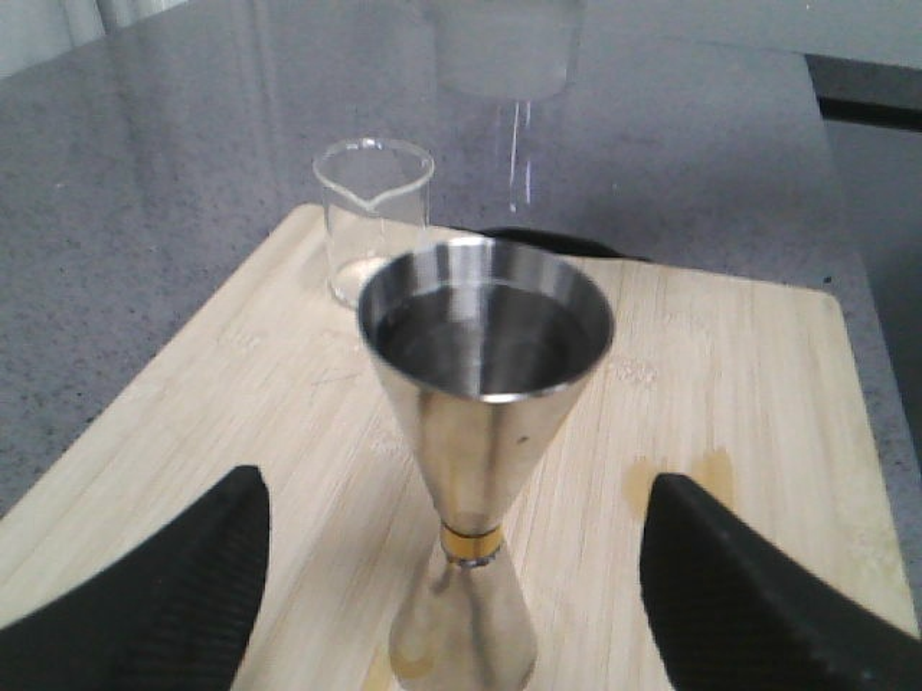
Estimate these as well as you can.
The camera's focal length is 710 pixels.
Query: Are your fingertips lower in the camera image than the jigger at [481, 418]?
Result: yes
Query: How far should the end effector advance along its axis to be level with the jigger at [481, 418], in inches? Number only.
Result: 0.3
